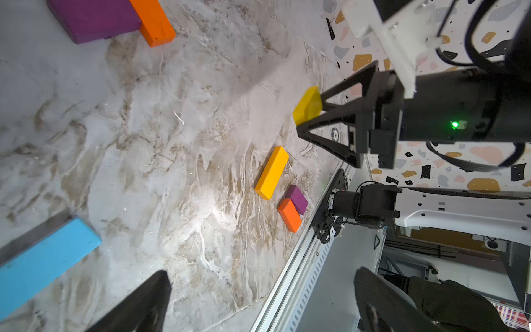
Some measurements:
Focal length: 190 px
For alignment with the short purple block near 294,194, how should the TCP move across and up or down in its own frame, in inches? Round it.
The sideways and vertical offset from the gripper's axis to the short purple block near 294,194 is 2 inches to the right and 4 inches down.
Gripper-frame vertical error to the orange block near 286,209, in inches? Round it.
For the arm to point straight at the orange block near 286,209, its up/down shift in the end effector's frame is 5 inches down.
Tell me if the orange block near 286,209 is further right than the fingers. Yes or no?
Yes
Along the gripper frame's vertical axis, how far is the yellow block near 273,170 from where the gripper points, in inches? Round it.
The gripper's vertical error to the yellow block near 273,170, expressed in its own frame, is 2 inches down.
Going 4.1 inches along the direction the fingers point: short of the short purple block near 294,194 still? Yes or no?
Yes
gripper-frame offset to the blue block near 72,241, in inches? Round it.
The hand-frame displacement from the fingertips to the blue block near 72,241 is 6 inches to the left, 1 inch down and 2 inches forward.
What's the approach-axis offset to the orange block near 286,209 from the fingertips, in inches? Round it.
Along where the gripper points, the separation between its tips and the orange block near 286,209 is 9 inches.
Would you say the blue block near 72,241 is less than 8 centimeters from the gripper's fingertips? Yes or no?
No
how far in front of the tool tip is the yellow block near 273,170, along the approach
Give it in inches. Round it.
In the pointing direction, the distance still to close between the jaws and the yellow block near 273,170 is 9 inches.
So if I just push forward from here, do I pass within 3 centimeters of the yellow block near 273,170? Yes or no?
No
